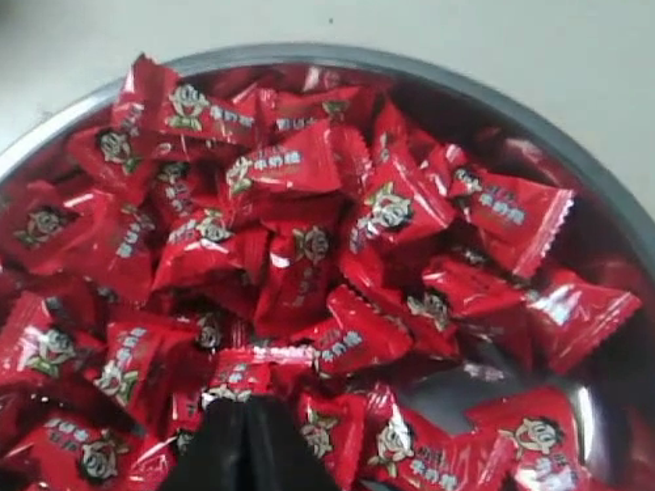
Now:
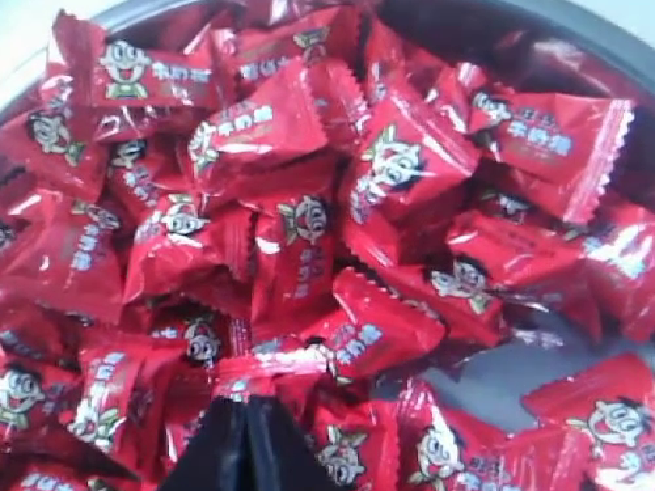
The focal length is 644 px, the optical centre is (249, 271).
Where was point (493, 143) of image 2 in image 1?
[466, 208]
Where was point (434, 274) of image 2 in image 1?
[409, 298]
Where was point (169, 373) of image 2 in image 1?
[181, 352]
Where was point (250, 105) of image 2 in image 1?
[283, 149]
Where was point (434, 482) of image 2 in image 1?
[388, 465]
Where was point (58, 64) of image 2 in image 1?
[132, 94]
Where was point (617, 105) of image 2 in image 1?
[562, 193]
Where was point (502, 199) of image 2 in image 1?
[467, 252]
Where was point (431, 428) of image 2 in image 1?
[390, 422]
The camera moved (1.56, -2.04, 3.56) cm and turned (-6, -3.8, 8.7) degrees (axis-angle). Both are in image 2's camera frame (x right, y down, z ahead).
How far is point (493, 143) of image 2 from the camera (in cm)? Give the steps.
Match in image 1: (466, 208)
Lens distortion: small
Corrected for the turn = (466, 208) rotated by (6, 3.8, -8.7) degrees = (501, 100)
Parallax in y = 100 - 143 = -43 px
Pixels from centre = 100 - 271 = -171 px
Depth = (focal length × move down - pixels from centre × move ahead) / parallax = (644 × (-2.04) - (-171) × 3.56) / (-43) = (-1313.76 - (-608.76)) / (-43) = -705 / (-43) = 16.4 cm
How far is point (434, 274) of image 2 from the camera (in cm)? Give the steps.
Match in image 1: (409, 298)
Lens distortion: small
Corrected for the turn = (409, 298) rotated by (6, 3.8, -8.7) degrees = (453, 202)
Parallax in y = 202 - 274 = -72 px
Pixels from centre = 202 - 271 = -69 px
Depth = (focal length × move down - pixels from centre × move ahead) / parallax = (644 × (-2.04) - (-69) × 3.56) / (-72) = (-1313.76 - (-245.64)) / (-72) = -1068.12 / (-72) = 14.8 cm
